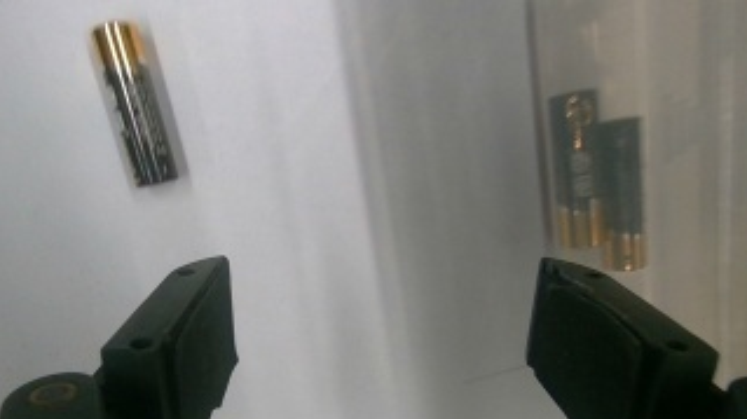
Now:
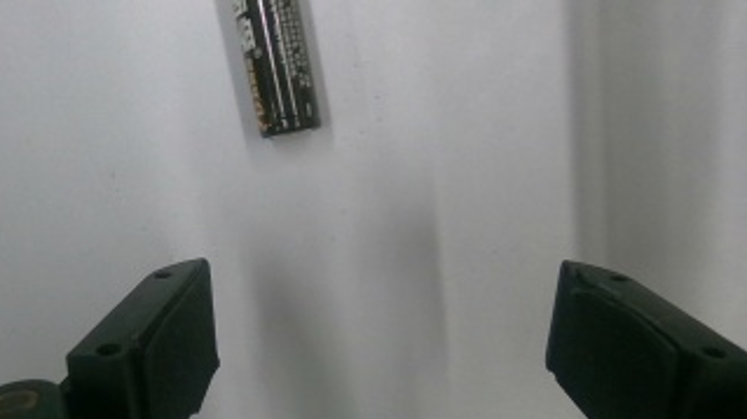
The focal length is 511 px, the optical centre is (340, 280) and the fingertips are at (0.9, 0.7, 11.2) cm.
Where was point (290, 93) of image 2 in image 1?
[153, 159]
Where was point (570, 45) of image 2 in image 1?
[354, 115]
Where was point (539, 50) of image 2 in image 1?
[332, 119]
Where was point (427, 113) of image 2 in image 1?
[256, 164]
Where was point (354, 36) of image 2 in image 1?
[200, 114]
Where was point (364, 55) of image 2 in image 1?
[208, 127]
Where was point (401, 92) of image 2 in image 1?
[235, 152]
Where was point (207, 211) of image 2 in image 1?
[106, 238]
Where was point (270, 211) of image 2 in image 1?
[150, 236]
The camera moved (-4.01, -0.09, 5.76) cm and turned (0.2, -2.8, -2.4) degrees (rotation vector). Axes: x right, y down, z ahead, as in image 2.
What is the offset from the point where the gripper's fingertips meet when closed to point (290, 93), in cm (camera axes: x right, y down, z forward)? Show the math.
Same point in image 1: (153, 159)
Lens distortion: small
With the camera's turn undone = (153, 159) rotated by (-0.2, 2.8, 2.4) degrees = (186, 156)
Parallax in x = 186 − 290 = -104 px
Pixels from centre = 186 − 340 = -154 px
Depth = (focal length × move right − pixels from centre × move ahead) ÷ parallax = (511 × (-4.01) − (-154) × 5.76) ÷ (-104) = (-2049.11 − (-887.04)) ÷ (-104) = -1162.07 ÷ (-104) = 11.2 cm
Right of the camera = (x − centre x) × depth ÷ focal length = (290 − 340) × 11.2 ÷ 511 = -1.1 cm
Down from the camera = (y − centre y) × depth ÷ focal length = (93 − 280) × 11.2 ÷ 511 = -4.1 cm
Offset = (right, down, depth) − fingertips = (-1.1, -4.1, 11.2) − (0.9, 0.7, 11.2) = (-2.0, -4.8, 0.0) cm
Between the fingers? no
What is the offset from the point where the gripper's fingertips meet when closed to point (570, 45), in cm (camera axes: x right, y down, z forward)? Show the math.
Same point in image 1: (354, 115)
Lens distortion: small
With the camera's turn undone = (354, 115) rotated by (-0.2, 2.8, 2.4) degrees = (386, 118)
Parallax in x = 386 − 570 = -184 px
Pixels from centre = 386 − 340 = 46 px
Depth = (focal length × move right − pixels from centre × move ahead) ÷ parallax = (511 × (-4.01) − 46 × 5.76) ÷ (-184) = (-2049.11 − 264.96) ÷ (-184) = -2314.07 ÷ (-184) = 12.6 cm
Right of the camera = (x − centre x) × depth ÷ focal length = (570 − 340) × 12.6 ÷ 511 = 5.7 cm
Down from the camera = (y − centre y) × depth ÷ focal length = (45 − 280) × 12.6 ÷ 511 = -5.8 cm
Offset = (right, down, depth) − fingertips = (5.7, -5.8, 12.6) − (0.9, 0.7, 11.2) = (4.8, -6.5, 1.4) cm
Between the fingers? no
